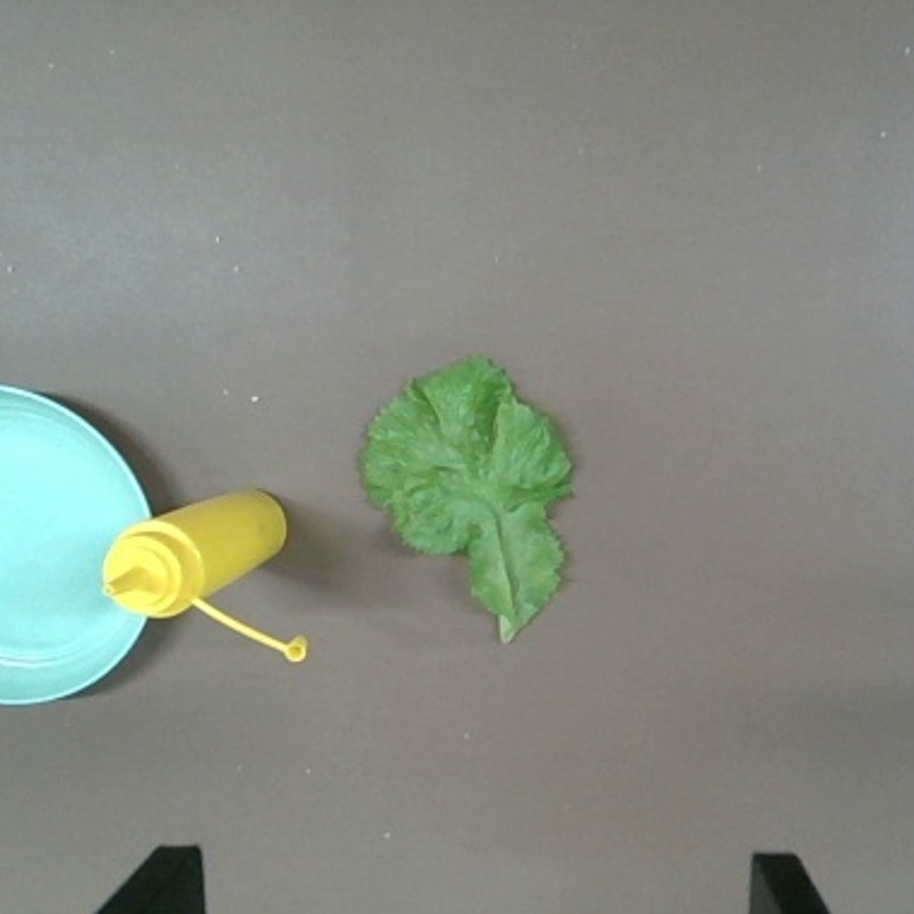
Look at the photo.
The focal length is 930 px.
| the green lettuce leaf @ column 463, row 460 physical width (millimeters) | 141 |
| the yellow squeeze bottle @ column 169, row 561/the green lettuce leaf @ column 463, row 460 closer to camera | yellow squeeze bottle |
